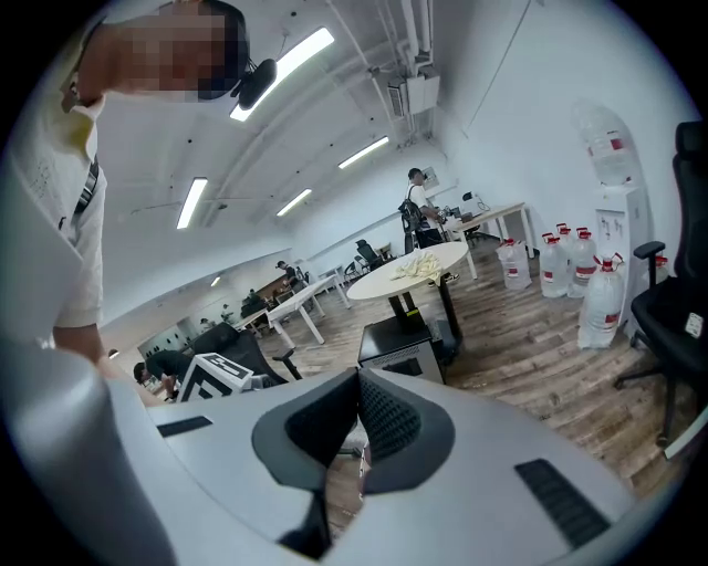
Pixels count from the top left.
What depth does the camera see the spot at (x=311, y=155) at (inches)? 135.6 in
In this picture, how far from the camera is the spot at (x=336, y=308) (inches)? 158.5 in
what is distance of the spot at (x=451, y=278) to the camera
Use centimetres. 243.4 cm
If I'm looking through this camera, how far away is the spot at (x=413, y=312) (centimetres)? 116.6 cm
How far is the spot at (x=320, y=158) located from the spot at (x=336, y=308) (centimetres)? 397.5 cm
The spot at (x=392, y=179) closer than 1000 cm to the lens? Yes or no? Yes
